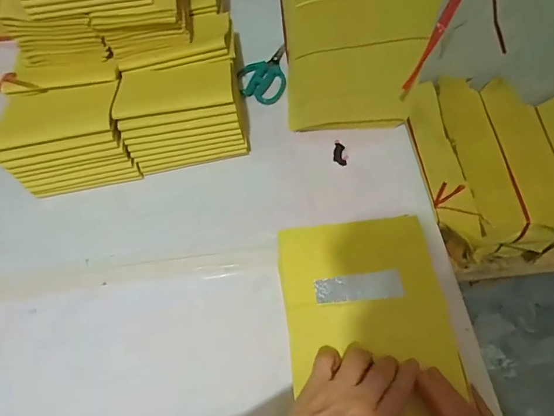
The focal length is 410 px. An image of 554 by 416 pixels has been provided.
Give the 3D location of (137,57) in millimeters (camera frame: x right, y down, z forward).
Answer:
(-206, -222, 606)

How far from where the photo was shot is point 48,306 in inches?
20.94

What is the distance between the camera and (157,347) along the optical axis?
22.56 inches

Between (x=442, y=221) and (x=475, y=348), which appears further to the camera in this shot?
(x=442, y=221)

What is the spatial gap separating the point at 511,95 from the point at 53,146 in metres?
1.272

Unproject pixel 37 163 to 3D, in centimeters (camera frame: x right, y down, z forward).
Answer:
(-33.5, -6.3, 57.4)

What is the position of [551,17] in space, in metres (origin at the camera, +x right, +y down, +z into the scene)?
(0.975, -0.674, 1.454)

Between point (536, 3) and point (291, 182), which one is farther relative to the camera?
point (536, 3)

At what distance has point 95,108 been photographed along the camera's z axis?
0.623m

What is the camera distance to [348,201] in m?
0.576

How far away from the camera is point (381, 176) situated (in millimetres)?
586

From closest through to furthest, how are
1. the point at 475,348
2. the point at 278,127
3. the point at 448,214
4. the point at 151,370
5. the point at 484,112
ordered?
1. the point at 475,348
2. the point at 151,370
3. the point at 278,127
4. the point at 448,214
5. the point at 484,112

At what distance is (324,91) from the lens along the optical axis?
607 mm

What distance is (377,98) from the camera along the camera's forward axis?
0.607 meters

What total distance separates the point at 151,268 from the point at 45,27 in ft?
1.185

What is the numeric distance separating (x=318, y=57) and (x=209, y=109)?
177mm

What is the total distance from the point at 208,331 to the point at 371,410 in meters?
0.333

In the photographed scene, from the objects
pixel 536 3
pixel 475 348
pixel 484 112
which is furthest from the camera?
pixel 536 3

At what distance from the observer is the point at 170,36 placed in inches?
23.29

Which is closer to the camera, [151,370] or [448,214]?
[151,370]

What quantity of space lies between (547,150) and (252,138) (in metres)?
1.131

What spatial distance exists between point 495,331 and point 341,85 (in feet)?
4.063

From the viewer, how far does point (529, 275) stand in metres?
1.371
